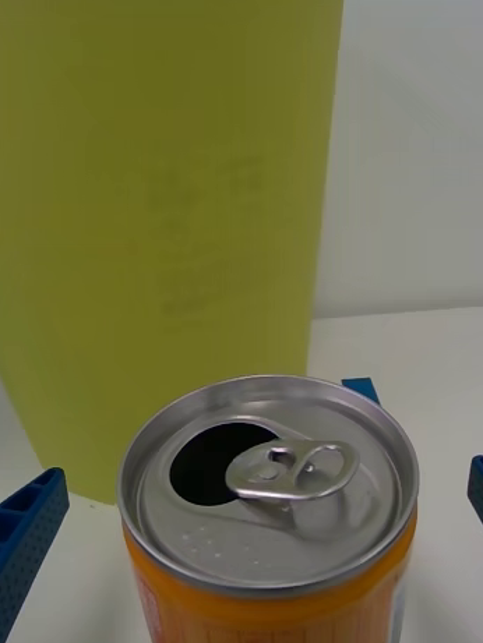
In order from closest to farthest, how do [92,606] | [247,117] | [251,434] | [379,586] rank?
1. [379,586]
2. [251,434]
3. [247,117]
4. [92,606]

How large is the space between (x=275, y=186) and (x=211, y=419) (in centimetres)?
12.0

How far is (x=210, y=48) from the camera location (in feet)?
0.538

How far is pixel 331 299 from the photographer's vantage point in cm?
42.3

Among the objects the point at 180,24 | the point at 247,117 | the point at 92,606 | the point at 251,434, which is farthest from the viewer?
the point at 92,606

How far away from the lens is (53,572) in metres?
0.234

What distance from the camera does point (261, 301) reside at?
0.748ft

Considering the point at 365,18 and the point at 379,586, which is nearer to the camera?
the point at 379,586

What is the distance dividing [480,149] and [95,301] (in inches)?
11.72

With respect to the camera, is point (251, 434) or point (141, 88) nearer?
point (251, 434)

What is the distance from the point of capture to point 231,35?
0.165 m

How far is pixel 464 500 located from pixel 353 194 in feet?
0.718

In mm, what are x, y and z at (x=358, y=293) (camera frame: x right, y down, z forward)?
(91, -22, 422)

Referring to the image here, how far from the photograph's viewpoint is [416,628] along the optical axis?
0.657 ft

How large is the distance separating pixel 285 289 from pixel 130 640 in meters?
0.150

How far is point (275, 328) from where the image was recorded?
0.243 metres

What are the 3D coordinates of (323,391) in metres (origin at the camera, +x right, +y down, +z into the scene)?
(0.017, 0.015, 0.114)

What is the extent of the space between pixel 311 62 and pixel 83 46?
3.17 inches

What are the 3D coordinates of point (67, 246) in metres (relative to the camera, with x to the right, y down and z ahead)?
(-0.060, -0.026, 0.192)

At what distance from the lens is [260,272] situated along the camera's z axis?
0.219 metres

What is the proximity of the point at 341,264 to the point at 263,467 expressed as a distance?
0.329 meters

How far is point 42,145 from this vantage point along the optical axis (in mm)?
172

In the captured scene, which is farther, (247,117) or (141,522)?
(247,117)
